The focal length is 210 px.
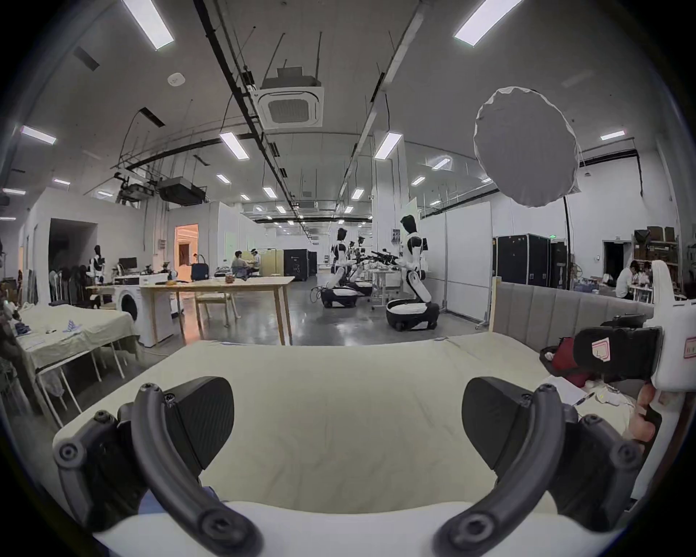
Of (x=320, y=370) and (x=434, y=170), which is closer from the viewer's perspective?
(x=320, y=370)

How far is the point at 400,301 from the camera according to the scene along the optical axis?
2792mm

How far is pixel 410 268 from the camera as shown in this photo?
8.176 feet

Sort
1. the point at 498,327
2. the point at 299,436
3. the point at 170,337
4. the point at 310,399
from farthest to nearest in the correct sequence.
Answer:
the point at 170,337
the point at 498,327
the point at 310,399
the point at 299,436

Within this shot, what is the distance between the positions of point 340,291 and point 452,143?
6405mm

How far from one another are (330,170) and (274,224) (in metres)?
3.276

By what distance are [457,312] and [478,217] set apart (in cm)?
154.7

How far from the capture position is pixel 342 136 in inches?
222.66

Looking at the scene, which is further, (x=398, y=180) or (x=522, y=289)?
(x=398, y=180)

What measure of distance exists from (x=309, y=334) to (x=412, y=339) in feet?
4.249

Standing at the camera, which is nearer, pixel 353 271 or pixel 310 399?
pixel 310 399

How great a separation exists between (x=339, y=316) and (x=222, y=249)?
17.155ft

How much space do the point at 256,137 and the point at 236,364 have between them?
4449mm

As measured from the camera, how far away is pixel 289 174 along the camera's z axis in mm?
8090

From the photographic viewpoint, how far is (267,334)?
2527mm

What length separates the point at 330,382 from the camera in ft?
2.483

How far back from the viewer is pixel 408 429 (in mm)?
475

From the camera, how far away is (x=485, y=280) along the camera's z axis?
8.171 feet

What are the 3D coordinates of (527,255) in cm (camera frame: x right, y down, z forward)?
(339.2, -46.2, 293.0)

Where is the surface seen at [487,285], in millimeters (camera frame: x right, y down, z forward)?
(1943, 86, 2472)

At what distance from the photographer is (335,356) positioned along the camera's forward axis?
100.2 cm

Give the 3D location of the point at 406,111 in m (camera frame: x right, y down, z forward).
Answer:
(1.576, -4.573, 4.264)

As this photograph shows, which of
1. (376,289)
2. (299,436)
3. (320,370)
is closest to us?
(299,436)
